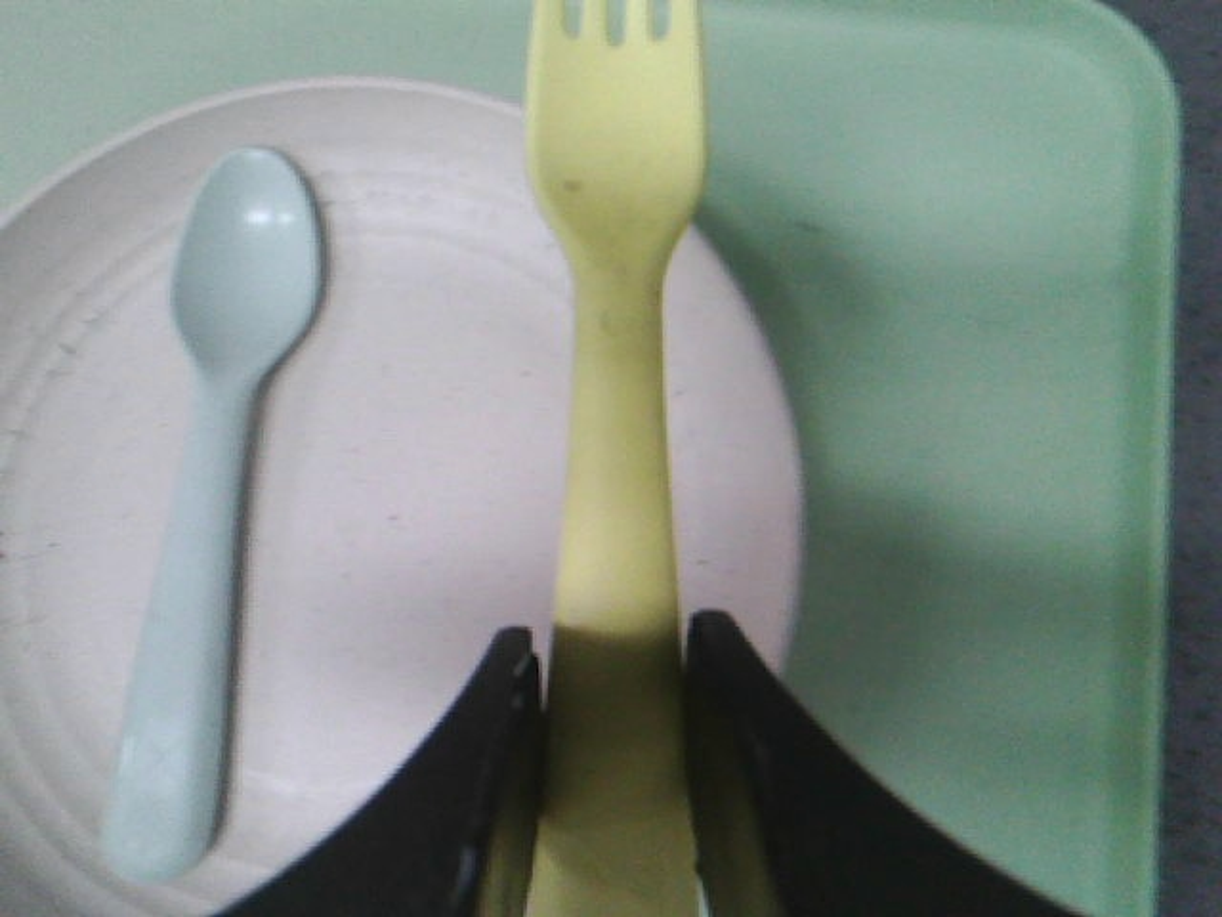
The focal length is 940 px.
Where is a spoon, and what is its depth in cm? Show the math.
Location: (209, 476)
Endpoints: (172, 877), (265, 149)
Size in the image = √((265 − 172)² + (877 − 149)²) = 734 px
Physical size ≈ 16.5 cm
Distance = focal length × physical size ÷ size in the image = 940 × 16.5 ÷ 734 = 21.1 cm
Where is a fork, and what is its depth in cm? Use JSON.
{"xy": [615, 342], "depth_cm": 12.4}
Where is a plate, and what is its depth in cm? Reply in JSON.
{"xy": [421, 574], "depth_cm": 21.6}
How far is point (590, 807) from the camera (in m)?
0.075
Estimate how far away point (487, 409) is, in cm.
22.4
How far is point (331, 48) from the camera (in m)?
0.246
